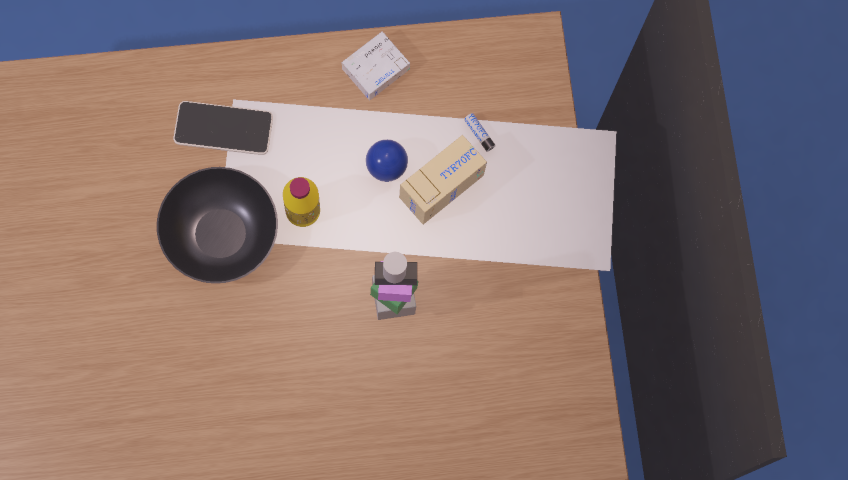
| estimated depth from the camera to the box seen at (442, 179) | 2.37 m |
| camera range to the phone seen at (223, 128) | 2.44 m |
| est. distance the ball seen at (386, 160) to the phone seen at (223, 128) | 0.27 m |
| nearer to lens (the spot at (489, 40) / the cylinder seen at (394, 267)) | the cylinder seen at (394, 267) |
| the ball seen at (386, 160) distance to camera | 2.38 m |
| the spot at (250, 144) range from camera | 2.44 m |
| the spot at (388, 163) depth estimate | 2.38 m |
